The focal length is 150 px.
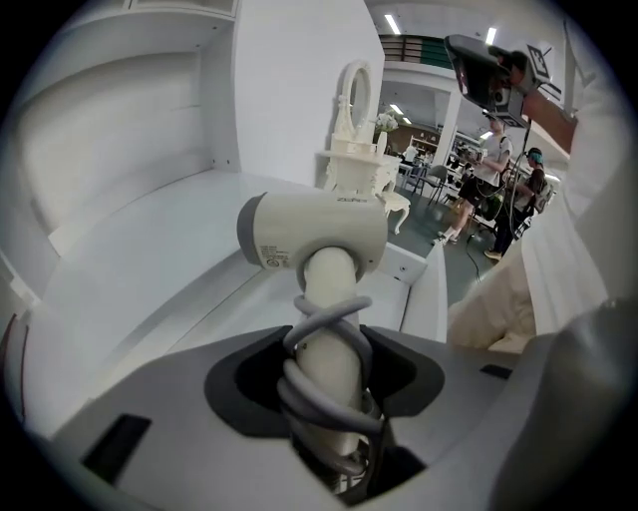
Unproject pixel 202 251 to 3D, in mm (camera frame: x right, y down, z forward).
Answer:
(-152, -4, 162)

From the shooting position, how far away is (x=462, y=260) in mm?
1616

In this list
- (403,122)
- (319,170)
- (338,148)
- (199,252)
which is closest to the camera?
(199,252)

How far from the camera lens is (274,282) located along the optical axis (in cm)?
27.2

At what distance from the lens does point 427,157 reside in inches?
136.07

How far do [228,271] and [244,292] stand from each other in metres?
0.056

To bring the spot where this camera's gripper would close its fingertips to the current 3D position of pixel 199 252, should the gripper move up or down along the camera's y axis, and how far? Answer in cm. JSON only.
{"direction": "up", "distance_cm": 5.6}

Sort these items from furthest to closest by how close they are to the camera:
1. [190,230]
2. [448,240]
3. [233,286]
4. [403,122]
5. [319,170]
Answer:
[403,122] → [448,240] → [319,170] → [233,286] → [190,230]

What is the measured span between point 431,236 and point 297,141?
79.27 inches

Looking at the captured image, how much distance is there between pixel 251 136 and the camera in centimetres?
56.8

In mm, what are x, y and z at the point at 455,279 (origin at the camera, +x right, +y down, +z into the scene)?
(1491, 290, 1365)

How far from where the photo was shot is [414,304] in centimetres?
21.3

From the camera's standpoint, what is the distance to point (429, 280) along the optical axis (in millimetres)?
199

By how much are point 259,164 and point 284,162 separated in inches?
7.05

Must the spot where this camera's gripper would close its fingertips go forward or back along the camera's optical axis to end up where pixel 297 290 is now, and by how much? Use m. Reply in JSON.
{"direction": "forward", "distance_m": 0.155}

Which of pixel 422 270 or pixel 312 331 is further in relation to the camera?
pixel 422 270

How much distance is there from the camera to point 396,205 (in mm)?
1283

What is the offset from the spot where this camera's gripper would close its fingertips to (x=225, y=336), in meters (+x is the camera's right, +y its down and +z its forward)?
(-0.155, 0.072, 0.079)

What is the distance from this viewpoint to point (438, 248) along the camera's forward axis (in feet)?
0.737

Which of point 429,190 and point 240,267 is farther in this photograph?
point 429,190

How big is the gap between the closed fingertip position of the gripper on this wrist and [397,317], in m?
0.173

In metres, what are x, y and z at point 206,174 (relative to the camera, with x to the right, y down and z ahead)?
(-0.430, -0.298, 0.440)

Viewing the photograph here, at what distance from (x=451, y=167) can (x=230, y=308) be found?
4.798 metres

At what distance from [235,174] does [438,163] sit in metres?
4.435

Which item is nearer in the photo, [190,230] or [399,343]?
[399,343]

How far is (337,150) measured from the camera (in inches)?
39.98

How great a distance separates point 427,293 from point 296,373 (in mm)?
201
